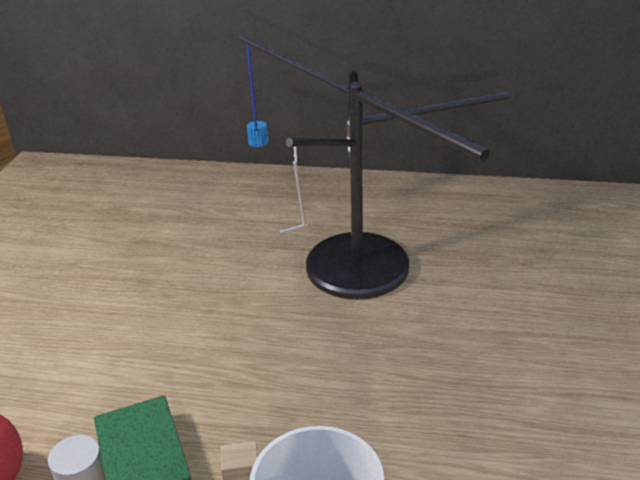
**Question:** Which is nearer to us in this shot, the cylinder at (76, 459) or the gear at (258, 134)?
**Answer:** The cylinder

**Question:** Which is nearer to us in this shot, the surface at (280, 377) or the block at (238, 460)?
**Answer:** The block at (238, 460)

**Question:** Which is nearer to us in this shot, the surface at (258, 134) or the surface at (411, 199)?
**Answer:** The surface at (258, 134)

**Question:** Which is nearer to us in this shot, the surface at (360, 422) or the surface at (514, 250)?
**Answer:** The surface at (360, 422)

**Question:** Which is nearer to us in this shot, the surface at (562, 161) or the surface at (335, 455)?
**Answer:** The surface at (335, 455)

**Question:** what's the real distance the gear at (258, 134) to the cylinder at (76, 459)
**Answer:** 386 mm

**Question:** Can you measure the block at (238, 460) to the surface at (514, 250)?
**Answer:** 445 mm

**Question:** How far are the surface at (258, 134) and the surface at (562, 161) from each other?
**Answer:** 443 mm

